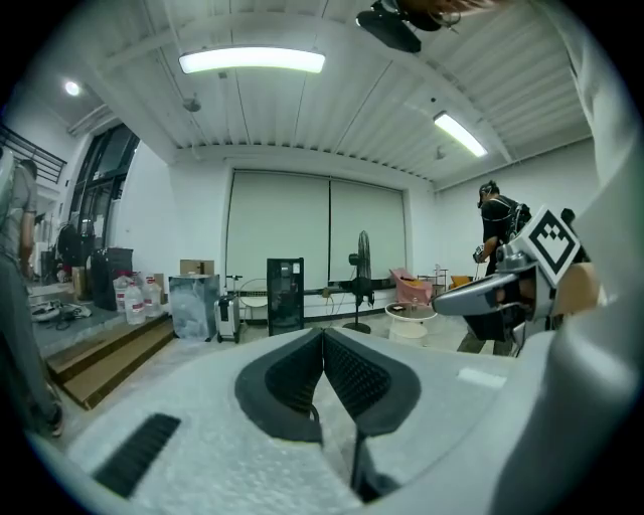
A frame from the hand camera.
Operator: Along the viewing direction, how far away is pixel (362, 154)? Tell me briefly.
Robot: The depth of pixel (362, 154) is 2.50 metres.
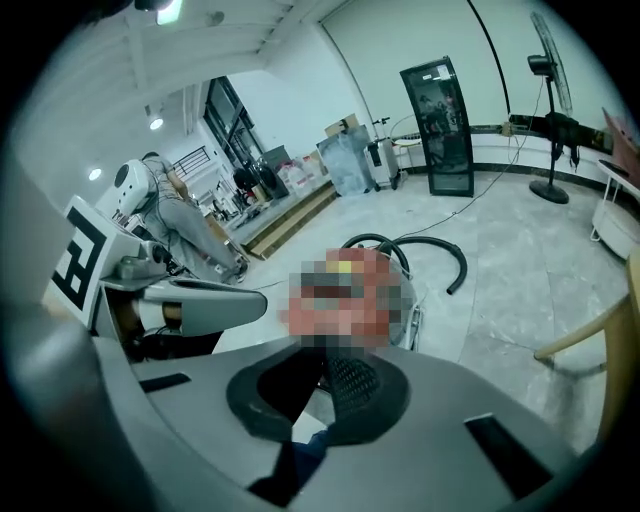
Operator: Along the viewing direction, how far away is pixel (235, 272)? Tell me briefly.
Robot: The depth of pixel (235, 272) is 1.60 metres.
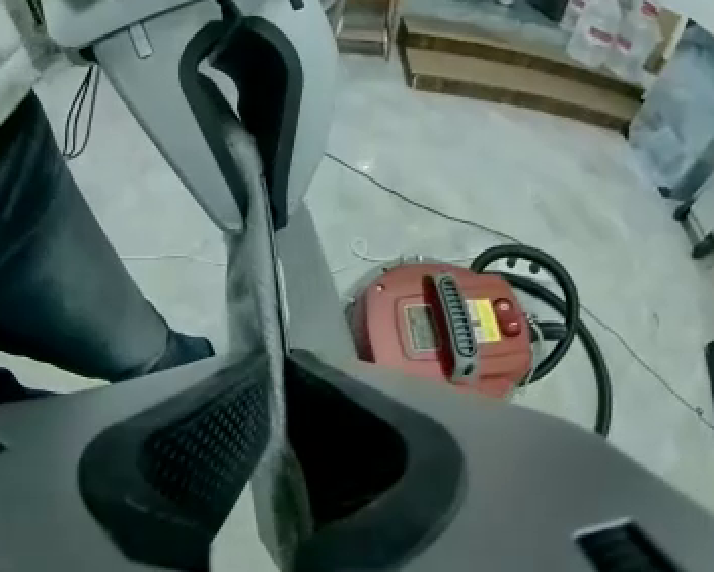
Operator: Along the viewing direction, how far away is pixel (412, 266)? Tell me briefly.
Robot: The depth of pixel (412, 266) is 0.47 metres.
